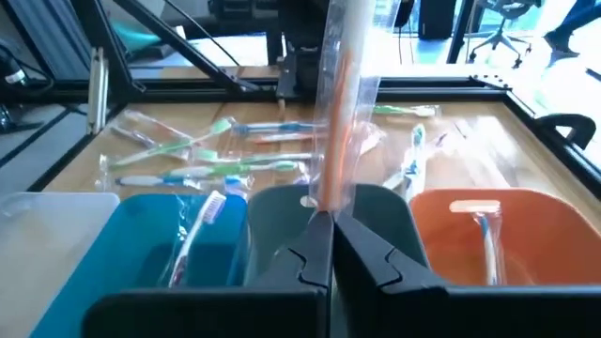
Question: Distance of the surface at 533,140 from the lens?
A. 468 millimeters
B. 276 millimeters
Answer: A

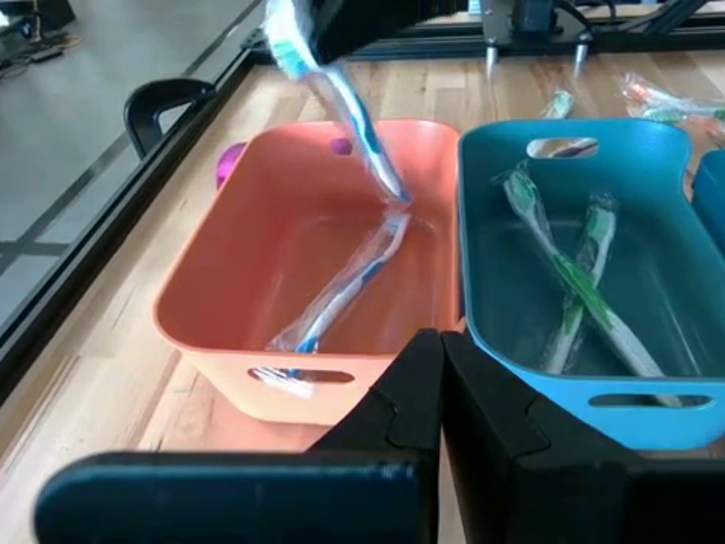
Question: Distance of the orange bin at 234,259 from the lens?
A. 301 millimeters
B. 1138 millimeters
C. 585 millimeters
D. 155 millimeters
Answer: A

